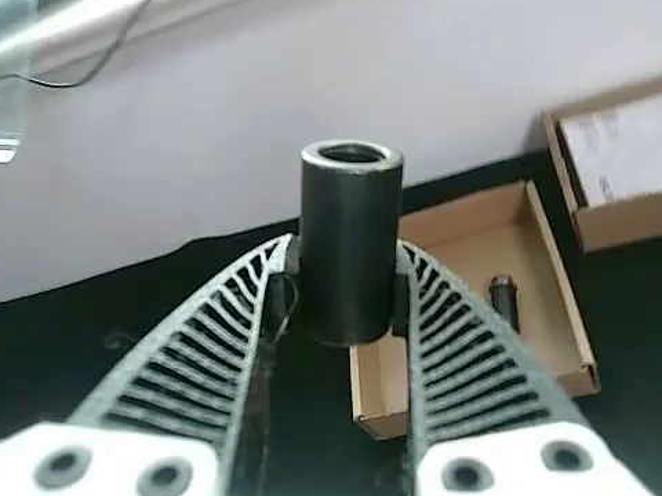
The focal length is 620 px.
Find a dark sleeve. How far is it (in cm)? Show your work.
Position in the image: (350, 204)
Edge pixels: (348, 346), (352, 141)
Apparent size = √((352 − 348)² + (346 − 141)²) = 205 px
Real size ≈ 4.3 cm
Depth = focal length × real size / apparent size = 620 × 4.3 / 205 = 13.0 cm
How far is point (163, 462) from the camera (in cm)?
7.4
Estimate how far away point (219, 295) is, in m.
0.114
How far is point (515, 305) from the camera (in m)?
0.440
